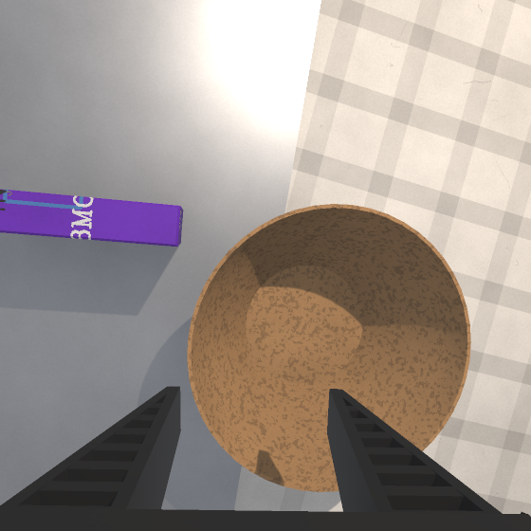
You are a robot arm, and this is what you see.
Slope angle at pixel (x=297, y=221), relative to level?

69 degrees

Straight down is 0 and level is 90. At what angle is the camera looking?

9 degrees

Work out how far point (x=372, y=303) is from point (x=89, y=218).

12.4 centimeters

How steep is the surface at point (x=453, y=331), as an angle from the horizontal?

72 degrees

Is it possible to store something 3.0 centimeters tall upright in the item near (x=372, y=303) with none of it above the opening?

yes

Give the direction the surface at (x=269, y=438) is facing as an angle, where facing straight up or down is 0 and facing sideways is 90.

64 degrees

